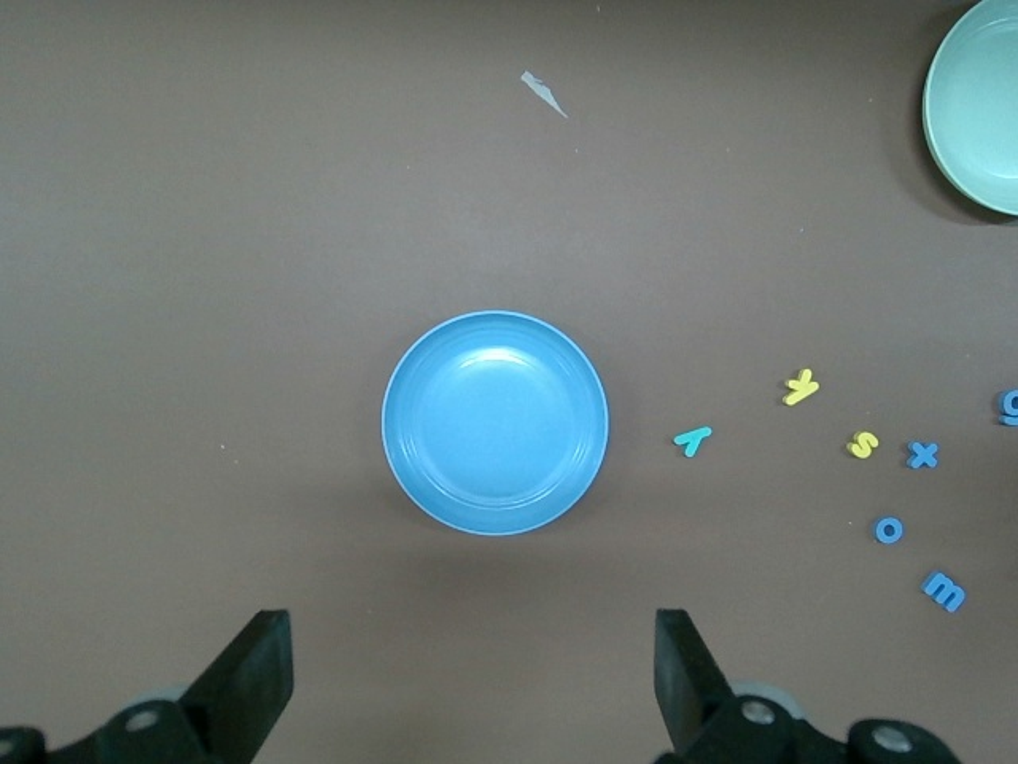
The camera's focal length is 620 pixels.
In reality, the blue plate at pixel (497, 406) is 197mm wide.
